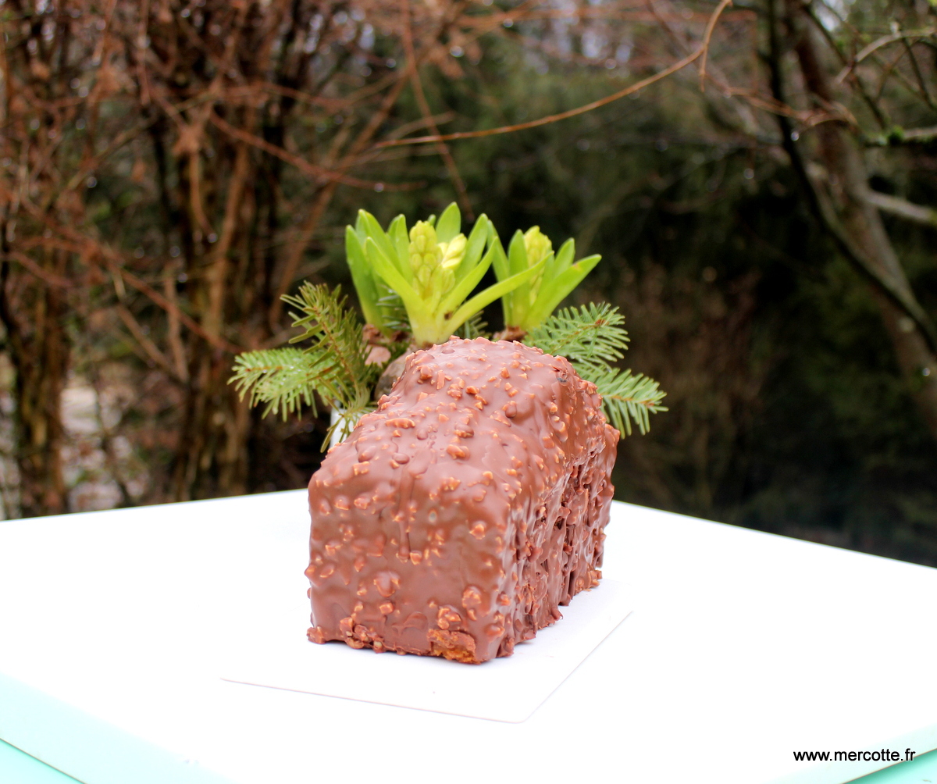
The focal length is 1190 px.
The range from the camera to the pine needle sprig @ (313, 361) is 62.1 cm.
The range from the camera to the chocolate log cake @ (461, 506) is 49.3 cm.
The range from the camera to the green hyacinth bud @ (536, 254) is 68.1 cm.
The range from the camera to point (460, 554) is 49.6 cm.
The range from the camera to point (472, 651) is 50.5 cm.
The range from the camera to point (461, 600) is 49.9 cm.
